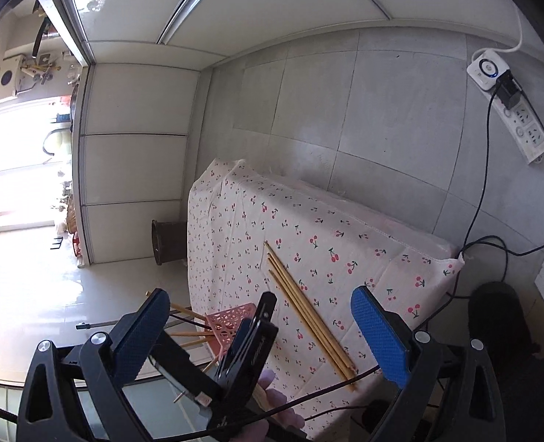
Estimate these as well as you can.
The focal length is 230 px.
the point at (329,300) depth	27.5 centimetres.
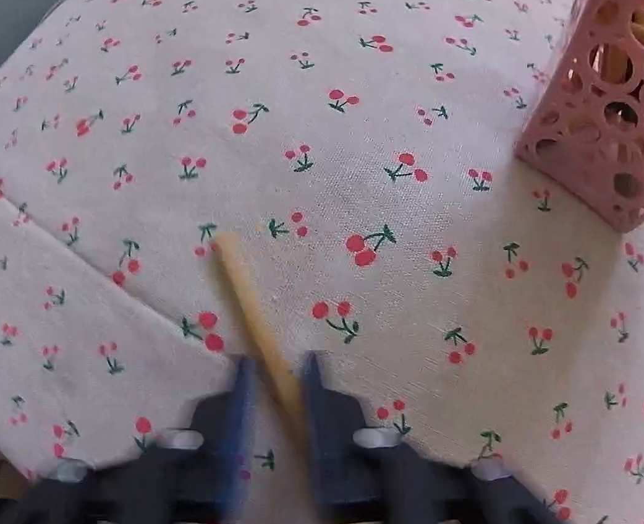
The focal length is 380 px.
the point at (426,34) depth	16.9 centimetres.
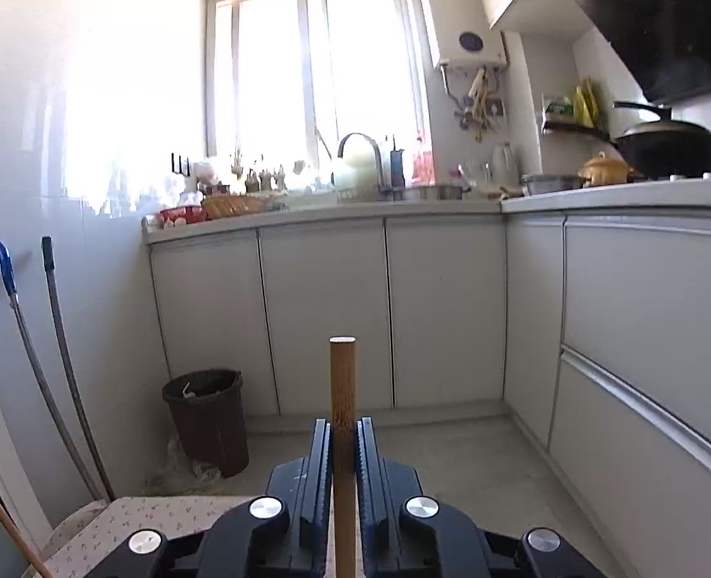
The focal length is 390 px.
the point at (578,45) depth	126.3 centimetres.
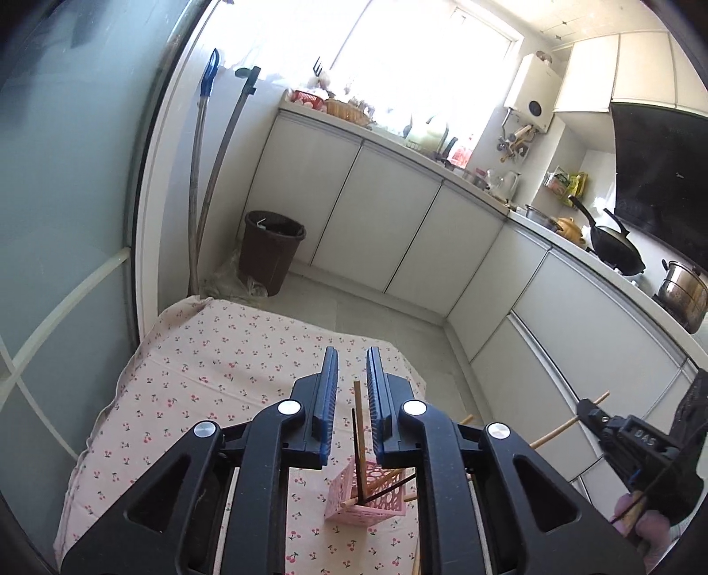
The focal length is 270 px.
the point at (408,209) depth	119.1 centimetres.
